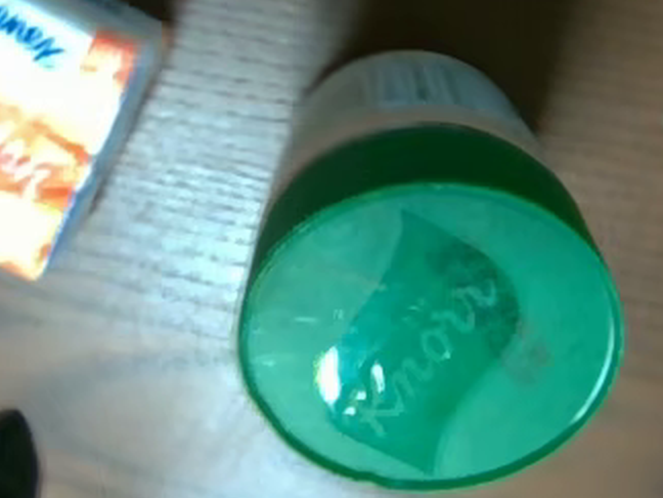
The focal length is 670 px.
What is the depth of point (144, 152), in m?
0.190
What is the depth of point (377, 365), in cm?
9.8
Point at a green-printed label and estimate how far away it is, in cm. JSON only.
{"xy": [428, 337], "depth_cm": 9.6}
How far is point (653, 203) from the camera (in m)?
0.195
